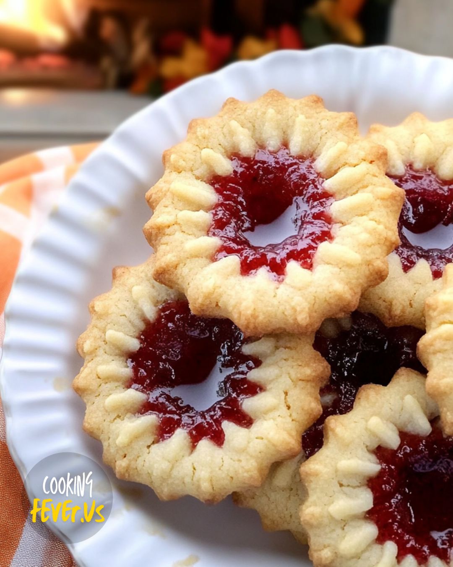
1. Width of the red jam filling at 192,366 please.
Looks like 0.031 meters.
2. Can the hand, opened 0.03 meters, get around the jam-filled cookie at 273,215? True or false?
false
